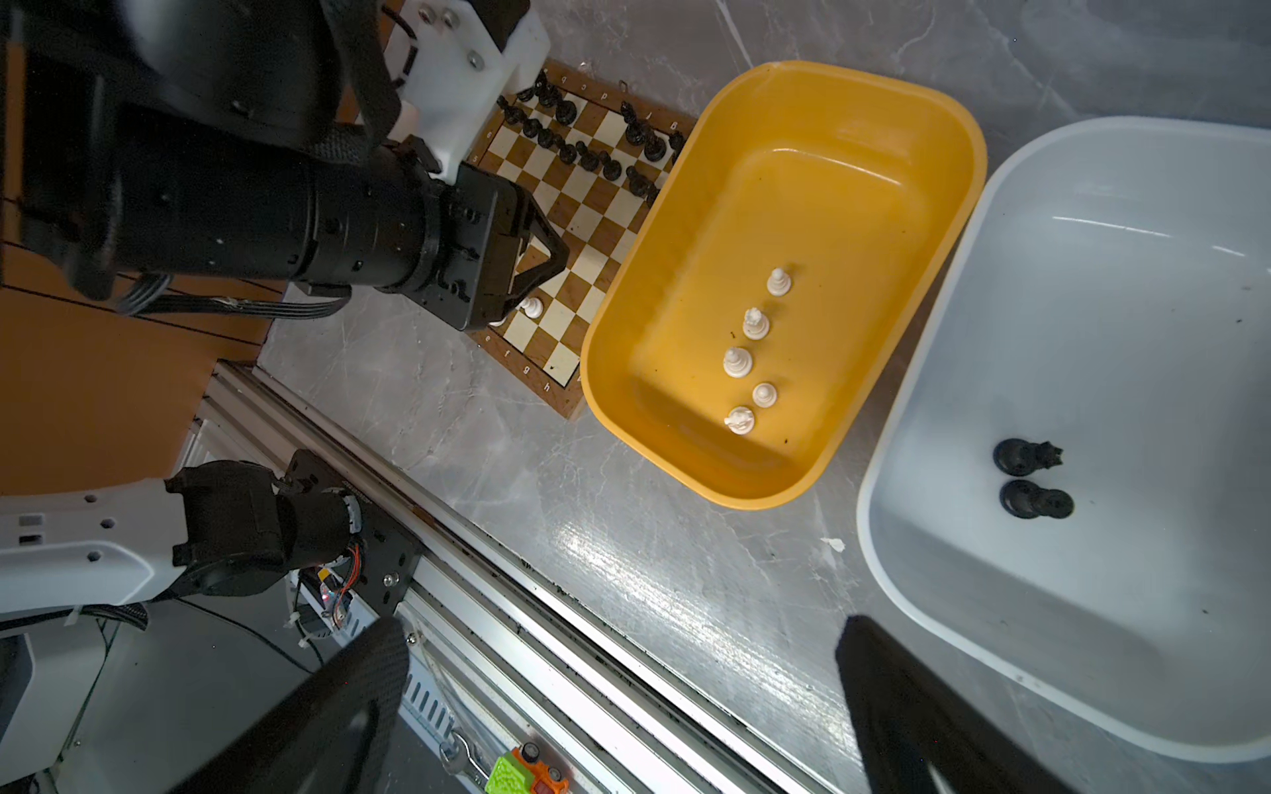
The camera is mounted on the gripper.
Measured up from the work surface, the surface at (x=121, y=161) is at 278 mm.
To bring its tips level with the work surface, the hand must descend 231 mm.
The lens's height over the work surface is 325 mm.
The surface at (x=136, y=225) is 270 mm above the work surface.
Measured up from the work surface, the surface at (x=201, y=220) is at 259 mm.
